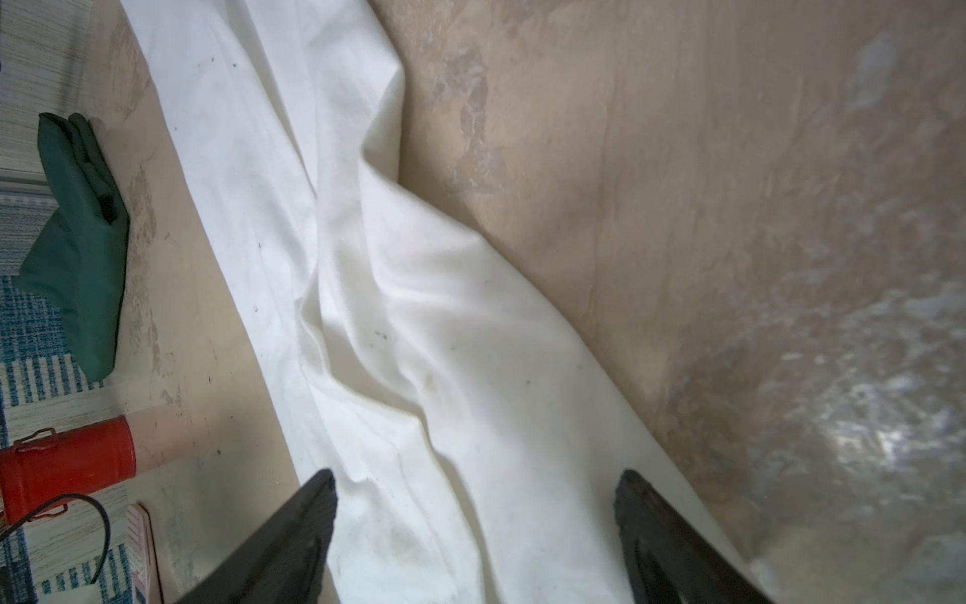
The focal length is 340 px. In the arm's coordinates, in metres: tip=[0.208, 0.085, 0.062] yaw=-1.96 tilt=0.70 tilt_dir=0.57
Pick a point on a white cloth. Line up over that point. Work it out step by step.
White cloth: at (440, 391)
Where the gripper would land: (522, 447)
Gap right in the picture: about -0.037 m
Gap up in the picture: about 0.012 m
Picture right, in the arm's axes = (cos(yaw), sin(yaw)) = (cos(-1.96), sin(-1.96)) = (-0.379, -0.925)
Picture up, in the arm's axes = (-sin(yaw), cos(yaw)) = (0.925, -0.379)
Move = gap right * picture right + gap up * picture up = -0.037 * (-0.379, -0.925) + 0.012 * (0.925, -0.379) = (0.025, 0.030) m
Goal = tip + move = (0.208, 0.085) + (0.025, 0.030) = (0.233, 0.115) m
Length of the move = sqrt(0.025^2 + 0.030^2) = 0.039 m
Already lined up (within 0.02 m)? 0.039 >= 0.02, so no
